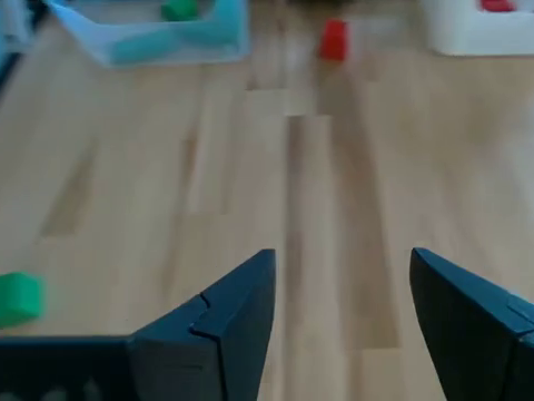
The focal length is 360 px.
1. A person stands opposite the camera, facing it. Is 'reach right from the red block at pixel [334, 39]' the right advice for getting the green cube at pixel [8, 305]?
Yes
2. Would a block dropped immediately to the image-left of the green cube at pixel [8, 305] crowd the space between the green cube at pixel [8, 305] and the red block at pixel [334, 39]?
No
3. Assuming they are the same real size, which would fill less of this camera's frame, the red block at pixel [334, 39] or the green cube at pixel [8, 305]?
The red block
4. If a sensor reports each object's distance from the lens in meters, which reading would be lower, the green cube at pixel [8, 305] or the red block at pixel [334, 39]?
The green cube
